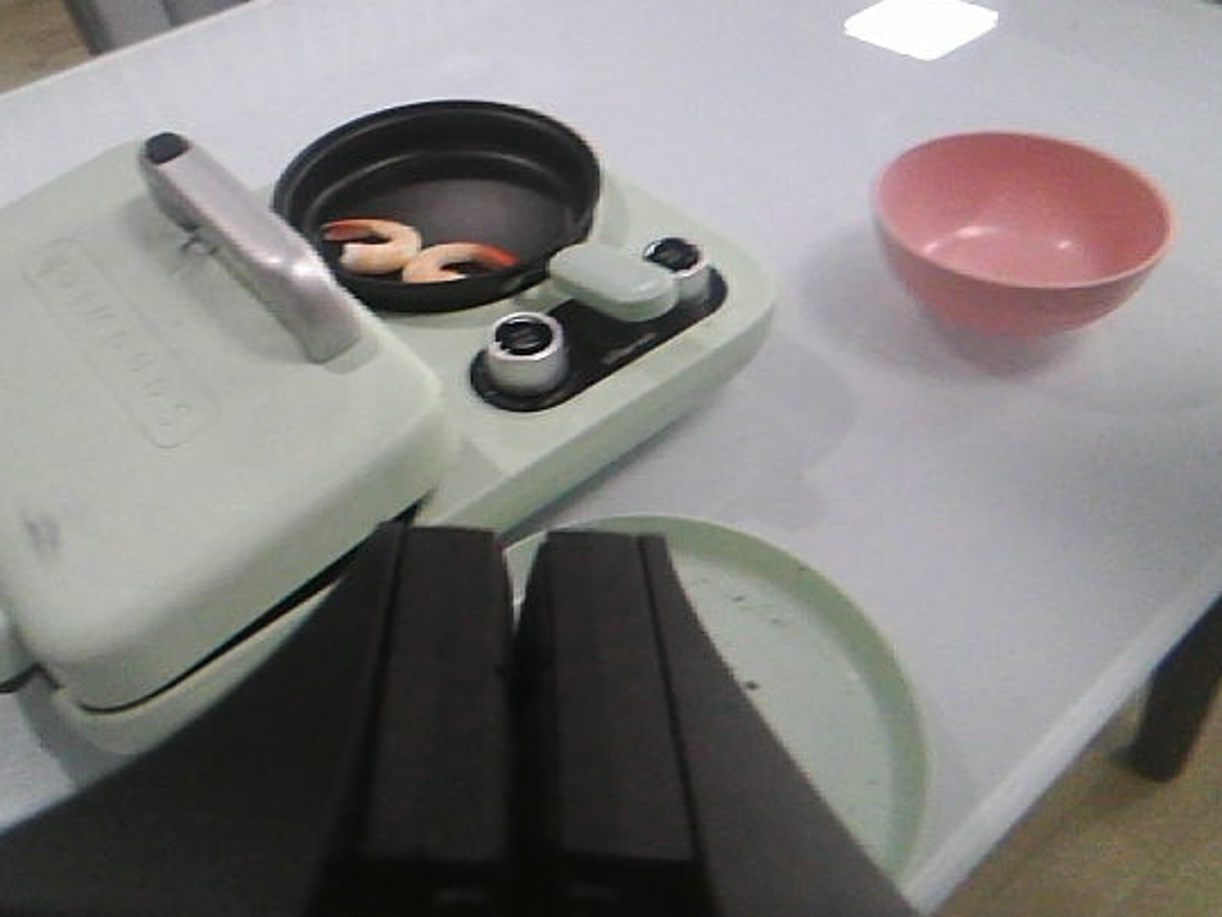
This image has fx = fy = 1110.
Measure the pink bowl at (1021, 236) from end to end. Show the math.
Physical size: about 13.2 cm
Edge pixels: (879, 233), (1171, 233)
Size in the image = 1171 - 879 = 292 px
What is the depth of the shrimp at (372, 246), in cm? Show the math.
Physical size: about 3.8 cm
Edge pixels: (342, 246), (419, 246)
Size in the image = 419 - 342 = 77 px
Distance = focal length * physical size / size in the image = 1110 * 3.8 / 77 = 54.8 cm
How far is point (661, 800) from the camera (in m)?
0.07
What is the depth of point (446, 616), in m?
0.10
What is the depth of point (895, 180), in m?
0.57
